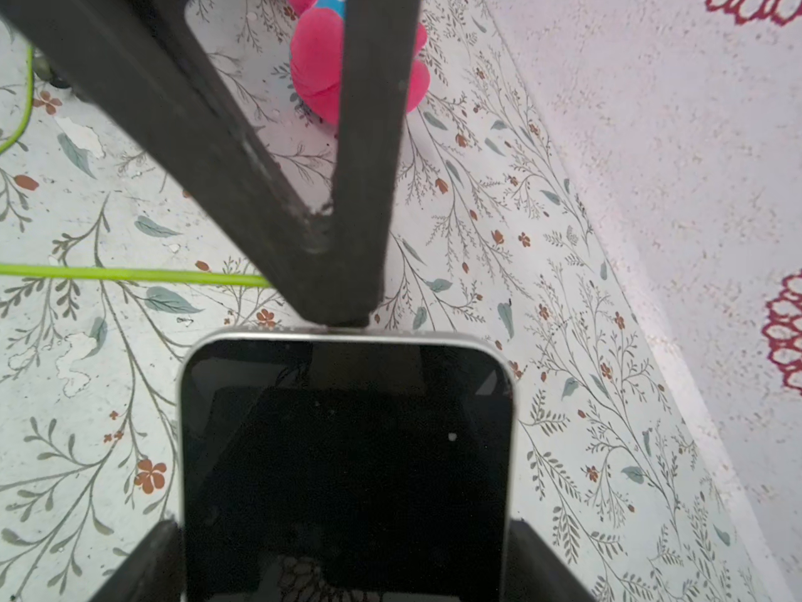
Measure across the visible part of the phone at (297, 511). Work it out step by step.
Real size ≈ 7.4 cm
Edges: (182, 511), (508, 511)
Size in the image = 508 - 182 = 326 px
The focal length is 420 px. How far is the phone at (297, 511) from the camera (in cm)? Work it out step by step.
Depth = focal length × real size / size in the image = 420 × 7.4 / 326 = 9.5 cm
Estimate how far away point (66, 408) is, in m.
0.207
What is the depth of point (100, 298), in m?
0.231
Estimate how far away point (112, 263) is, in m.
0.241
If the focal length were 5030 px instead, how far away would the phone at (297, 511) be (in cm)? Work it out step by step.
Depth = focal length × real size / size in the image = 5030 × 7.4 / 326 = 114.2 cm
